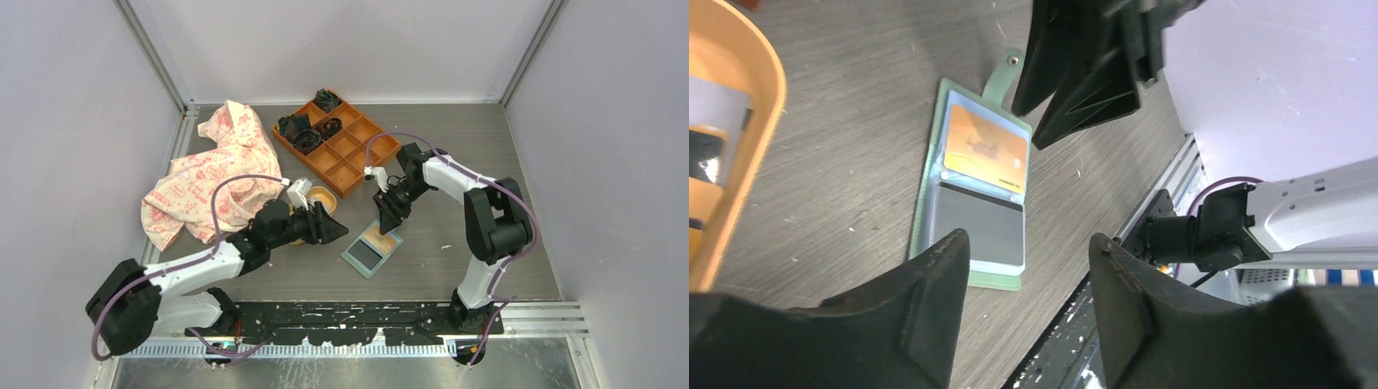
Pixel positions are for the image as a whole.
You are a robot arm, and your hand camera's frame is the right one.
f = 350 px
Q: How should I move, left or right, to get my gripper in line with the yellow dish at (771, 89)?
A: left
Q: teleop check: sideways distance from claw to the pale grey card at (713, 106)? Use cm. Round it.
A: left 16 centimeters
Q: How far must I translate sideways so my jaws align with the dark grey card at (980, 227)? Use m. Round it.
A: left 0.04 meters
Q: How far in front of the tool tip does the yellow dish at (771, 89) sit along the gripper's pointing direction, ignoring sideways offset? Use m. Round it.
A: 0.07 meters
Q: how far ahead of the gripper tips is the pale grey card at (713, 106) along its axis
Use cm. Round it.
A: 6 centimeters
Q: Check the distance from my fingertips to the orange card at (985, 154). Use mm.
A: 155 millimeters
